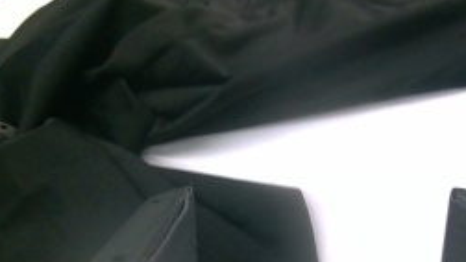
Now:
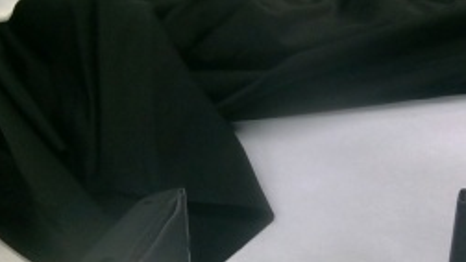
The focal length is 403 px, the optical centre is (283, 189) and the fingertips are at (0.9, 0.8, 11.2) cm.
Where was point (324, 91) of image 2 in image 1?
[282, 100]
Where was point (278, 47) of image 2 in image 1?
[233, 60]
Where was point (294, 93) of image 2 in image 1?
[253, 104]
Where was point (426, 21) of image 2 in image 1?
[376, 25]
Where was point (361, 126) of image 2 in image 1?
[320, 131]
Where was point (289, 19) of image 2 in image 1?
[244, 32]
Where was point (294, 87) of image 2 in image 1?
[252, 98]
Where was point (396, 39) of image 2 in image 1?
[348, 45]
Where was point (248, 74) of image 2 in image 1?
[204, 89]
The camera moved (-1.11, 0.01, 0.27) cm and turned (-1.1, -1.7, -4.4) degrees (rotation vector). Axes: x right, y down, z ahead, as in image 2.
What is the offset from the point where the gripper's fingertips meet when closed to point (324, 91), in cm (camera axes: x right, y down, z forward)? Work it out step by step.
In image 1: (282, 100)
Lens distortion: small
Corrected for the turn = (282, 100) rotated by (1.1, 1.7, 4.4) degrees = (301, 92)
Disparity in x = 301 − 324 = -23 px
Pixels from centre = 301 − 283 = 18 px
Depth = (focal length × move right − pixels from centre × move ahead) / disparity = (403 × (-1.11) − 18 × 0.27) / (-23) = (-447.33 − 4.86) / (-23) = -452.19 / (-23) = 19.7 cm
Right of the camera = (x − centre x) × depth / focal length = (324 − 283) × 19.7 / 403 = 2.0 cm
Down from the camera = (y − centre y) × depth / focal length = (91 − 189) × 19.7 / 403 = -4.8 cm
Offset = (right, down, depth) − fingertips = (2.0, -4.8, 19.7) − (0.9, 0.8, 11.2) = (1.1, -5.6, 8.5) cm
Between the fingers? no
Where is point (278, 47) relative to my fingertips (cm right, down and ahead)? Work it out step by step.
In image 1: (233, 60)
Lens distortion: small
Corrected for the turn = (233, 60) rotated by (1.1, 1.7, 4.4) degrees = (255, 49)
Disparity in x = 255 − 278 = -23 px
Pixels from centre = 255 − 283 = -28 px
Depth = (focal length × move right − pixels from centre × move ahead) / disparity = (403 × (-1.11) − (-28) × 0.27) / (-23) = (-447.33 − (-7.56)) / (-23) = -439.77 / (-23) = 19.1 cm
Right of the camera = (x − centre x) × depth / focal length = (278 − 283) × 19.1 / 403 = -0.2 cm
Down from the camera = (y − centre y) × depth / focal length = (47 − 189) × 19.1 / 403 = -6.7 cm
Offset = (right, down, depth) − fingertips = (-0.2, -6.7, 19.1) − (0.9, 0.8, 11.2) = (-1.1, -7.5, 7.9) cm
Between the fingers? no
